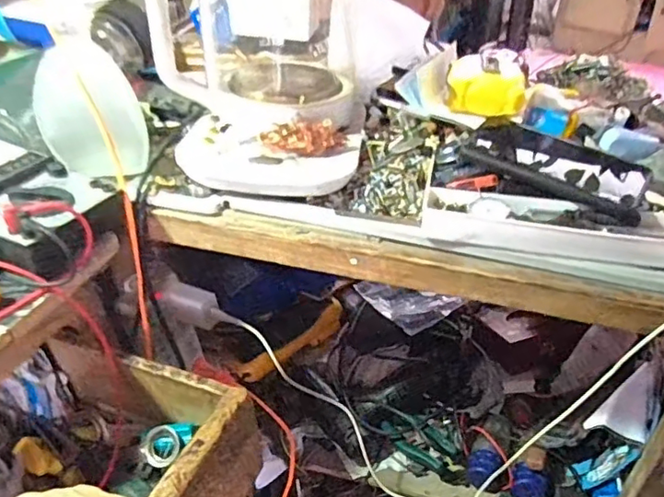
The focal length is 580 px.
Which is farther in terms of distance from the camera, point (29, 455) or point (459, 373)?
point (459, 373)

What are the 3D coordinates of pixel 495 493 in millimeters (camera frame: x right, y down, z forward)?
(217, 325, 710)

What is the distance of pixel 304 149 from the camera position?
0.56m

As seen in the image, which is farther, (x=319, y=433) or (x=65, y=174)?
(x=319, y=433)

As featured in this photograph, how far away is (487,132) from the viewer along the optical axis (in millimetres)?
578

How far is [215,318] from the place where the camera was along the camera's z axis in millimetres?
663

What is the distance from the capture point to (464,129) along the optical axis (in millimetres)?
594

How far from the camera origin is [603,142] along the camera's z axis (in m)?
0.56

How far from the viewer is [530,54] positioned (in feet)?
7.13

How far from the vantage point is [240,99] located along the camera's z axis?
0.61 meters

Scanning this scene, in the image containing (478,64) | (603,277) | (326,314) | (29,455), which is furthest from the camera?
(326,314)

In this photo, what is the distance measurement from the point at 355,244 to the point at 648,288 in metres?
0.25

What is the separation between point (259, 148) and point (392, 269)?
17.5cm

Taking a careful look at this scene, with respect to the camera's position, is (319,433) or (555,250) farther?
(319,433)

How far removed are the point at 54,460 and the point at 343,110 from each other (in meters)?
0.44

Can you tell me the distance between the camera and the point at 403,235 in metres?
0.51

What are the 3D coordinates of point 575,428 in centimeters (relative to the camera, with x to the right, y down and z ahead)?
(29.9, 22.1, 66.3)

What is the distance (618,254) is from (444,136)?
0.700 ft

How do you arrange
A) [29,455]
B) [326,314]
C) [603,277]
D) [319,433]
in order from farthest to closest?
[326,314]
[319,433]
[29,455]
[603,277]

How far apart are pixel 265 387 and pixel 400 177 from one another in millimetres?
440

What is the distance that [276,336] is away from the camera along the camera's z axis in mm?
902

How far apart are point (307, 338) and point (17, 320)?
0.49 m

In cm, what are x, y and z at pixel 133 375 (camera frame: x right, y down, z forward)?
(-18.0, 12.1, 54.0)
